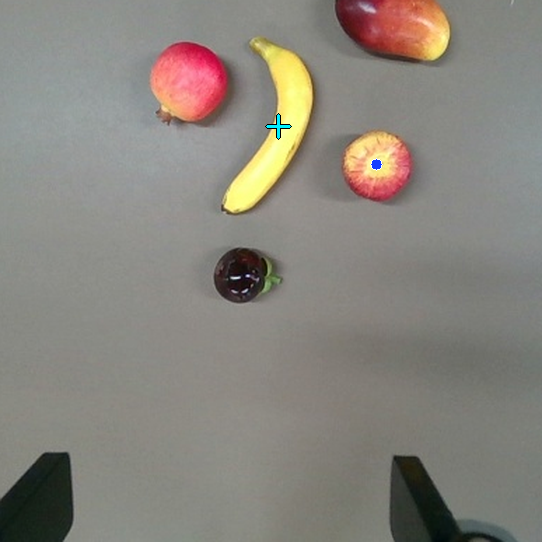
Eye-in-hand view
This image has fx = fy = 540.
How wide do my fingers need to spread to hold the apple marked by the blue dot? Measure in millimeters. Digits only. 69
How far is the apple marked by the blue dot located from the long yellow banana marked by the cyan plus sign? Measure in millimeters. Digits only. 112
